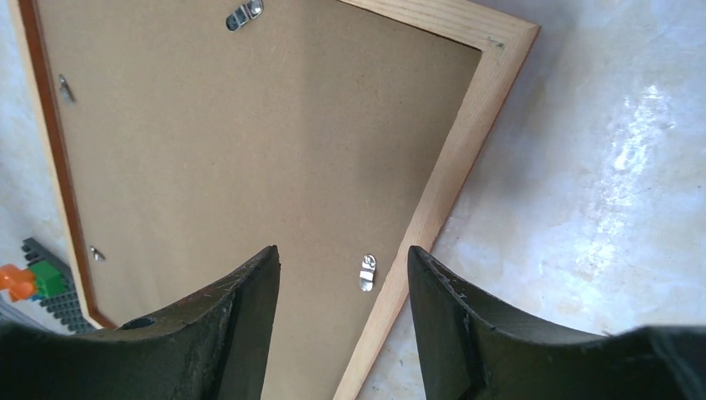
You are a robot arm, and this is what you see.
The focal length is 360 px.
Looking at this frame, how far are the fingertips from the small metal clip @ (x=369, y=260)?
Around 5.9 cm
